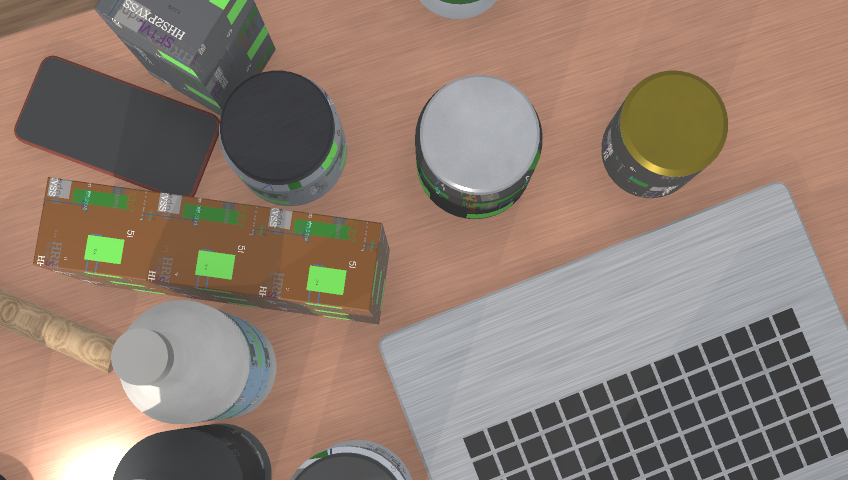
Looking at this photo, what's the depth of the box near [213, 250]? A rough figure will do.
=> 850 mm.
Are the camera and the surface at [208, 81] separated by more than 600 mm? True or false?
=> True.
What depth does the camera see the jar near [477, 146] at? A rough figure will do.
=> 901 mm.
